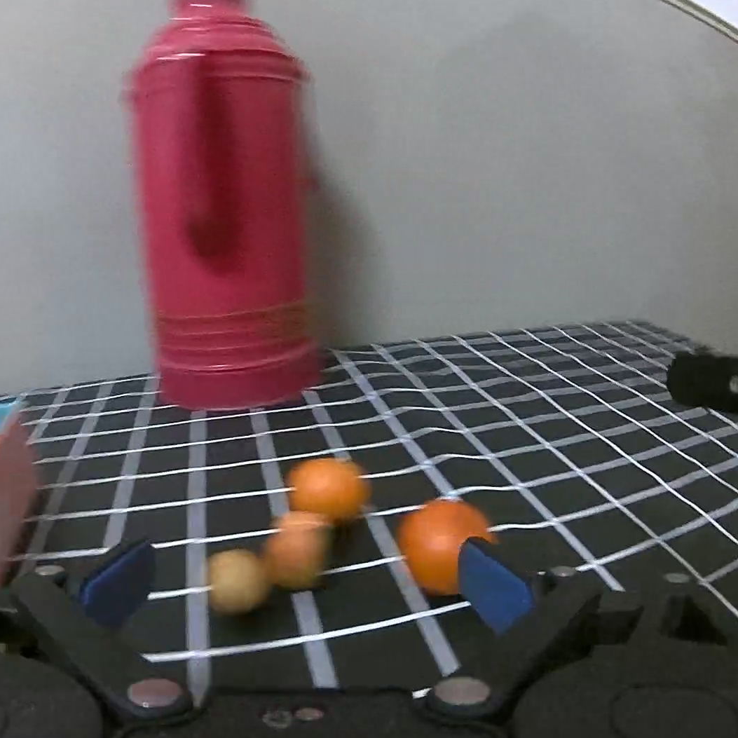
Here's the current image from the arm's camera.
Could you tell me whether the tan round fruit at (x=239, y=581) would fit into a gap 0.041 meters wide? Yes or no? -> yes
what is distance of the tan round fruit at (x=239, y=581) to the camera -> 20.3 centimeters
